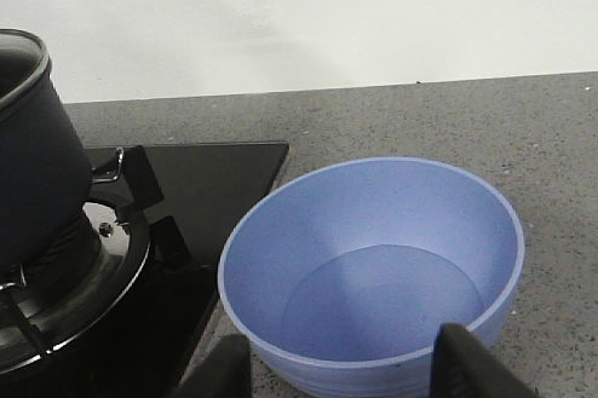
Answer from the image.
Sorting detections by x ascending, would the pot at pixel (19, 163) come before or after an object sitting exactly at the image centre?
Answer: Before.
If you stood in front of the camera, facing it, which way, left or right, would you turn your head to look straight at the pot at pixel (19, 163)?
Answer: Right.
